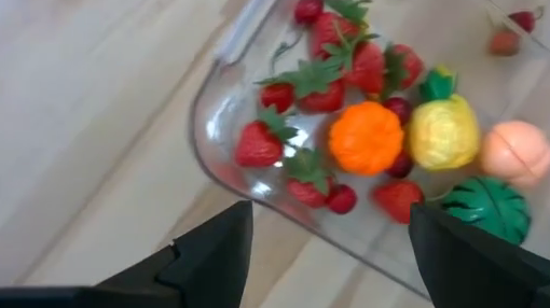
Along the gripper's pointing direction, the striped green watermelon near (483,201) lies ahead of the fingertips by 11.5 centimeters.
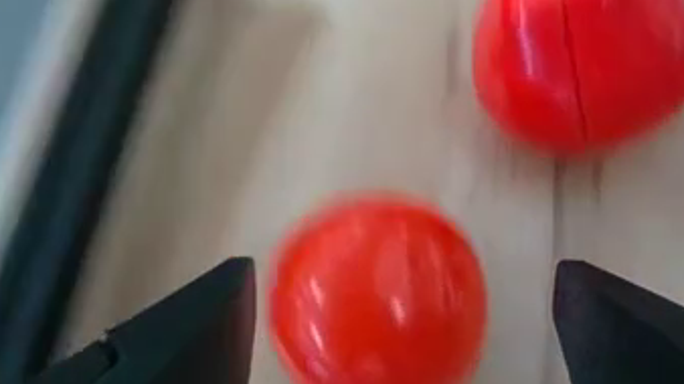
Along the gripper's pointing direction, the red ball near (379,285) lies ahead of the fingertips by 3.3 centimeters.
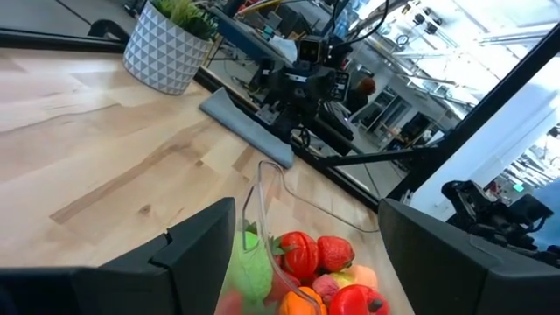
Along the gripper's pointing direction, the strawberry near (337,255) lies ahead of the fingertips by 16.1 centimeters.
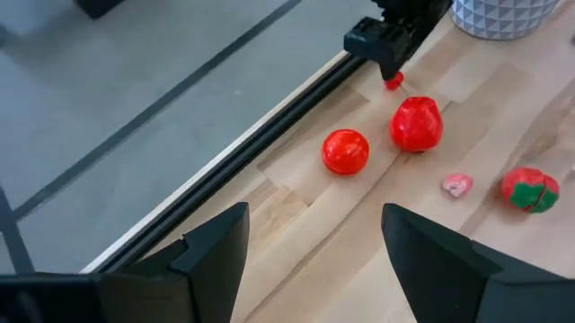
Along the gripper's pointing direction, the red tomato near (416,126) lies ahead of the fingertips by 21.5 centimeters.
